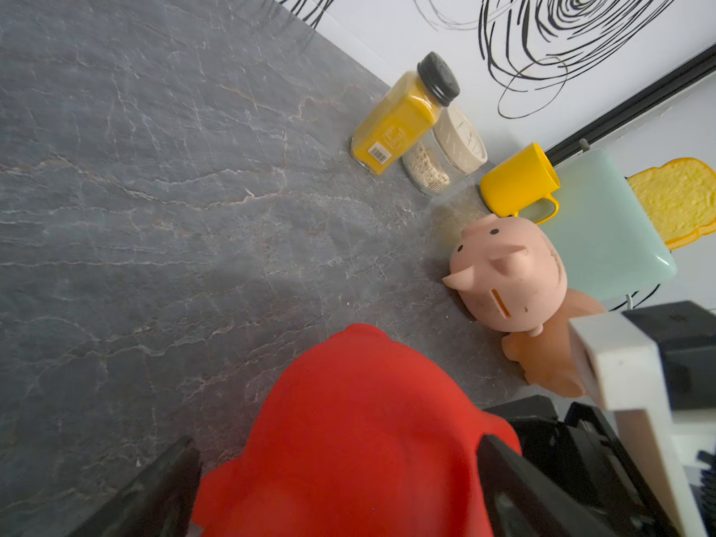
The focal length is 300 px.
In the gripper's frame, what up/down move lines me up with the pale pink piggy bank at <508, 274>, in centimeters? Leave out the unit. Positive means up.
-4.0
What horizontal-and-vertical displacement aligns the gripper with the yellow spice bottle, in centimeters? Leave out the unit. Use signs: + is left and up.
[-6.4, +8.5]
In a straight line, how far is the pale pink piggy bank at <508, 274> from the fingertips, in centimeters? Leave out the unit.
24.6
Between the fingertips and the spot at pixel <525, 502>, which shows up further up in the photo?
the fingertips
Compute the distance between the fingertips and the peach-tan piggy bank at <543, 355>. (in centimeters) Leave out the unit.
32.1
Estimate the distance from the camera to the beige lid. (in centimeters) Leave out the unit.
33.0
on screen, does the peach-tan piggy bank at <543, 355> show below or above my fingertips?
above
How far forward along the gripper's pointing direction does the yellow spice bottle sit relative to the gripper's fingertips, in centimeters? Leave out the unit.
24.2
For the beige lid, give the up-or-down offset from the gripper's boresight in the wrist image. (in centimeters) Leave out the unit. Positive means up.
+6.8
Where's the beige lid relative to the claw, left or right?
right
